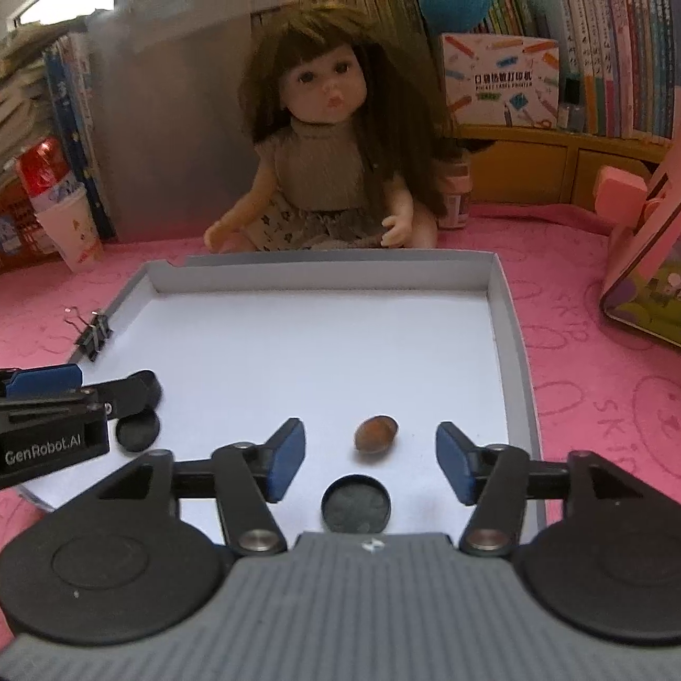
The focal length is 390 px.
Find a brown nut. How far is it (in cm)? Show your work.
Pixel: (375, 432)
Edges: (353, 438), (397, 431)
Size in pixels = √((397 − 353)² + (438 − 431)²) = 45 px
Physical size ≈ 2.3 cm
Distance = focal length × physical size ÷ size in pixels = 390 × 2.3 ÷ 45 = 19.9 cm
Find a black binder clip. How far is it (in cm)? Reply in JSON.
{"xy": [94, 336], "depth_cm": 24.5}
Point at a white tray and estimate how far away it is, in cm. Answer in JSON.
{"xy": [510, 325], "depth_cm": 22.7}
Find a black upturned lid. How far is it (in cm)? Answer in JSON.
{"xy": [139, 428], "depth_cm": 21.1}
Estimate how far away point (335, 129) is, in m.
0.283
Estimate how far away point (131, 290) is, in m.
0.292
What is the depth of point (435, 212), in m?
0.326
